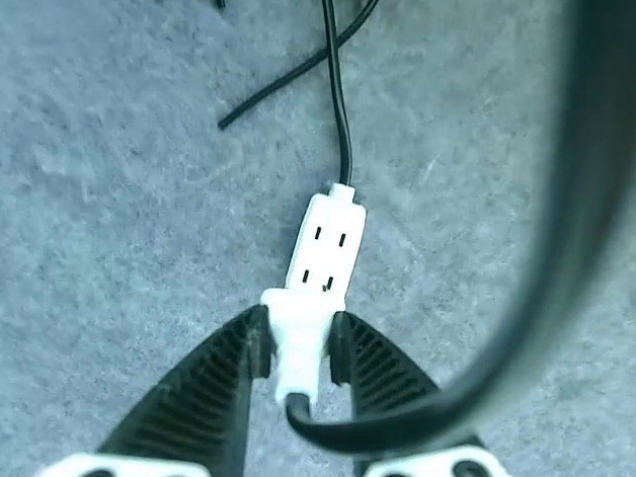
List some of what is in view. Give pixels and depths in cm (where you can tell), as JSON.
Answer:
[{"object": "grey carpet", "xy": [116, 200], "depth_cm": 22.5}, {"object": "loose socket block", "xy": [328, 244], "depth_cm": 21.4}, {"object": "black plug cord", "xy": [543, 299]}, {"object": "black block cord", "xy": [334, 98]}, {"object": "two-prong plug", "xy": [299, 355]}]

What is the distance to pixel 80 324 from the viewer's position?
22.9 cm

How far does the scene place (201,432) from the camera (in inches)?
3.30

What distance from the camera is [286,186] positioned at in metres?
0.228

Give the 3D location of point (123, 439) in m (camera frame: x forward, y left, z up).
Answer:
(0.081, 0.034, -0.035)

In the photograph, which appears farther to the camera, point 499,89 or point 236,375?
point 499,89

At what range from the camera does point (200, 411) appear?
89 millimetres

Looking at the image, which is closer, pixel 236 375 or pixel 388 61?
pixel 236 375

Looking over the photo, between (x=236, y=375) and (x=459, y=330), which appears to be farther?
(x=459, y=330)

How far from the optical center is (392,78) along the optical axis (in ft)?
0.740

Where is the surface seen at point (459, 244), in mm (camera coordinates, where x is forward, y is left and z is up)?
(236, -74, -3)

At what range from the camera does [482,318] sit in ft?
0.792

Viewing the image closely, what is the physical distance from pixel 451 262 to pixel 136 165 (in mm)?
165

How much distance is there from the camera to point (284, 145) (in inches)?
8.91

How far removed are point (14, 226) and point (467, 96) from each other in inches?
9.04

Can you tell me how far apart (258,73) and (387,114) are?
0.066 m

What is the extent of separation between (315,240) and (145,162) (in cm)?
9.1

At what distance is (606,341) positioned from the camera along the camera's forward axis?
24.7 cm
